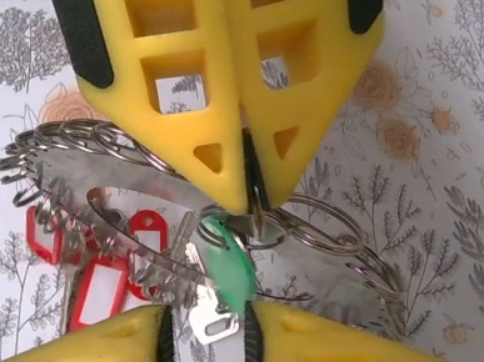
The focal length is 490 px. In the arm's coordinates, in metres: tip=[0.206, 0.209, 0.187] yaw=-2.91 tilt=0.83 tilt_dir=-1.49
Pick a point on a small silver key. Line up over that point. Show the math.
Small silver key: pixel (206, 316)
Spot straight below the gripper: (153, 333)
Offset right in the image ≈ 0.028 m
Offset up in the image ≈ 0.009 m
Image right, in the arm's axes = (cos(yaw), sin(yaw)) = (cos(-2.91), sin(-2.91)) = (-0.973, -0.230)
Image up, in the arm's axes = (-sin(yaw), cos(yaw)) = (0.230, -0.973)
Move = offset right × image right + offset up × image up = 0.028 × (-0.973, -0.230) + 0.009 × (0.230, -0.973) = (-0.025, -0.015) m
Target = tip + move = (0.206, 0.209) + (-0.025, -0.015) = (0.181, 0.194) m
Length of the move = √((-0.025)² + (-0.015)²) = 0.029 m
Lined up before moving (within 0.02 m)? 0.029 ≥ 0.02, so no
